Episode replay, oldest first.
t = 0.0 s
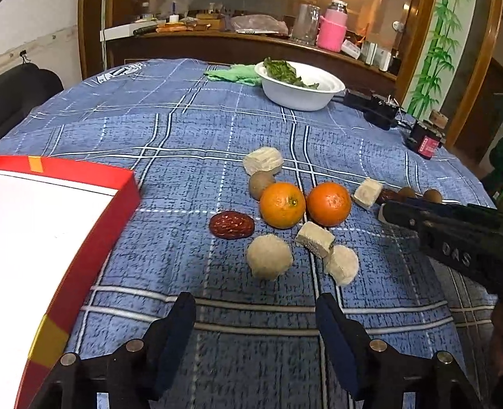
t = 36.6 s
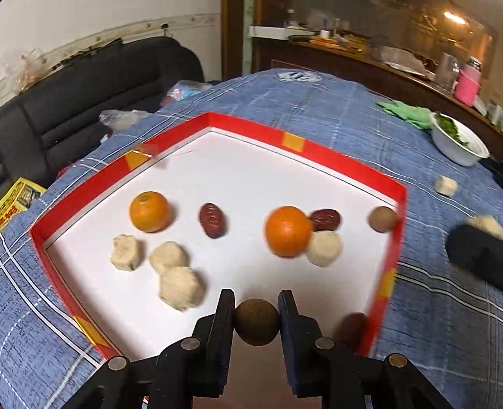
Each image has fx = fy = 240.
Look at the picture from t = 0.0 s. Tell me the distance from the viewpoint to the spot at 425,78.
0.638 metres
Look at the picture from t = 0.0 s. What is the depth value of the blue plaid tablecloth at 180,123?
0.260 metres
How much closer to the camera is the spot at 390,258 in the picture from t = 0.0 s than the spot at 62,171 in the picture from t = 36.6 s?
0.446 metres
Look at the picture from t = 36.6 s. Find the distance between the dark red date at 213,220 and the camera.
0.177 metres
